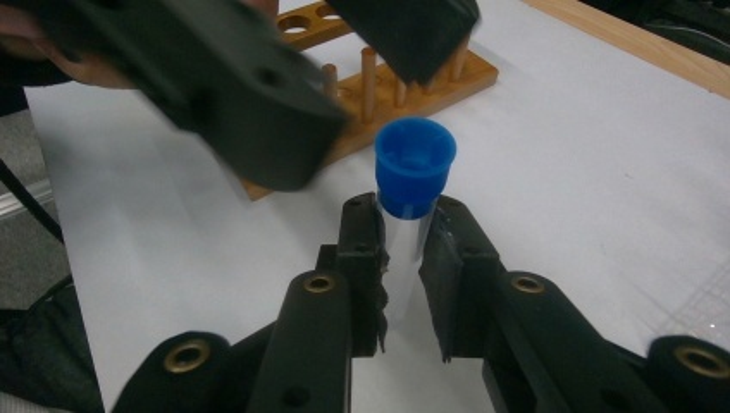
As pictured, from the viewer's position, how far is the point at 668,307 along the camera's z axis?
21.3 cm

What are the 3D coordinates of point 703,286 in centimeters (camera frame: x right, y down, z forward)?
(20.0, 4.8, 22.0)

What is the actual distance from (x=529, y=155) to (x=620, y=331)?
13.6 centimetres

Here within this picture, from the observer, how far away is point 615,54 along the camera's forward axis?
36.7cm

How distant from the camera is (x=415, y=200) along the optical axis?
0.225 ft

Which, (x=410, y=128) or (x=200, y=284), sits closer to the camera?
(x=410, y=128)

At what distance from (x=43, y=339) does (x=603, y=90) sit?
0.49m

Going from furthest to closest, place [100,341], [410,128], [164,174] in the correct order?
1. [164,174]
2. [100,341]
3. [410,128]

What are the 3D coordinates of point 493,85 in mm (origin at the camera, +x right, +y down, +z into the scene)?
(117, -110, 340)

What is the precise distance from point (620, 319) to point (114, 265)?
305 millimetres

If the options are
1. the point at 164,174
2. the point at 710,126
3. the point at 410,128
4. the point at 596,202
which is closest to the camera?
the point at 410,128

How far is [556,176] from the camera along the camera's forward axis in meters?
0.27

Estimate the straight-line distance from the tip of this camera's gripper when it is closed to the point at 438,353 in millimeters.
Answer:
118

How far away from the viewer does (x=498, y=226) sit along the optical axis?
24.9 centimetres

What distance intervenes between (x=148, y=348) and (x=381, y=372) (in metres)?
0.13

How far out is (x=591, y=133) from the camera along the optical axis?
30.1 centimetres

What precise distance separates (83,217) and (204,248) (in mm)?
95

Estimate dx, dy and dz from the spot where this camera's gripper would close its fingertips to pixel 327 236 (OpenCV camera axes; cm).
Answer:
(-3.3, 1.4, 13.4)

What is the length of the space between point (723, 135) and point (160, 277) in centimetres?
42.9

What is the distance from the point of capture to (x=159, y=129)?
1.024 ft

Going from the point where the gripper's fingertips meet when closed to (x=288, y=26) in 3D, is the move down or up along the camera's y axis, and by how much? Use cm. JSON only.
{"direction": "up", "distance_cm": 12.6}

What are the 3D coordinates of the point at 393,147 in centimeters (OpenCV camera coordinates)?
(0.5, -1.0, 6.6)

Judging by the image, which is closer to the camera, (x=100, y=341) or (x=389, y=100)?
(x=100, y=341)

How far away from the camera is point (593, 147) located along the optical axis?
0.29 m

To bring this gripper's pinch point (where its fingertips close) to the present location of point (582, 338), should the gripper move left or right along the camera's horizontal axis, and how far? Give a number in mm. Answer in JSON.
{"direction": "right", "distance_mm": 24}

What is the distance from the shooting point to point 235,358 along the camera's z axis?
0.06m

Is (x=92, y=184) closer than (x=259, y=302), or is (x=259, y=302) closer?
(x=259, y=302)
